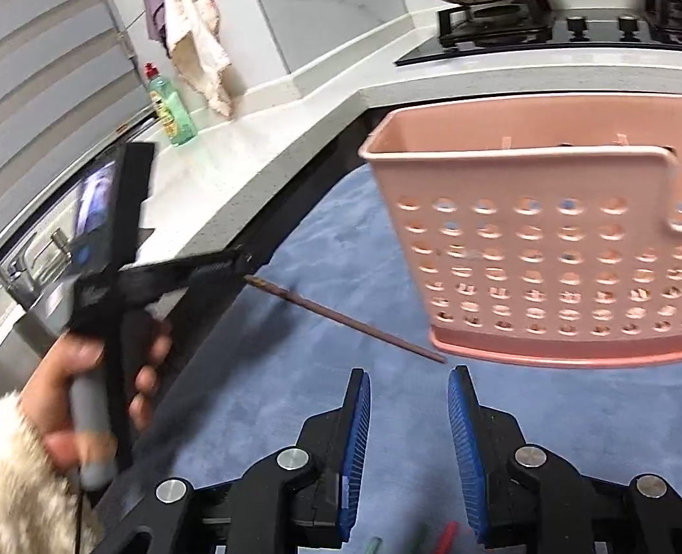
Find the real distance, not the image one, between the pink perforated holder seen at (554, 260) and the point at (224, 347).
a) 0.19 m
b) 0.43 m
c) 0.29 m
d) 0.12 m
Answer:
c
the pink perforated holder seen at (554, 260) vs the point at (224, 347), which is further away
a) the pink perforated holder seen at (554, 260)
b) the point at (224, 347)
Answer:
b
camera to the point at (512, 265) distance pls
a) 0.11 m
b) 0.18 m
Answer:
b
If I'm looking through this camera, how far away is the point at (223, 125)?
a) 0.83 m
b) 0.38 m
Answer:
a
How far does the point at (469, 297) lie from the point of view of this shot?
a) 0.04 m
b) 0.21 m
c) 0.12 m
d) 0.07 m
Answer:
b
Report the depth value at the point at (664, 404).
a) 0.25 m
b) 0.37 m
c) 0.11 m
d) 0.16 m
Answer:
d
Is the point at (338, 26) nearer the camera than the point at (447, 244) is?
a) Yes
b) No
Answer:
b
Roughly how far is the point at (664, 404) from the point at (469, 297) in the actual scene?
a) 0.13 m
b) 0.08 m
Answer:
a
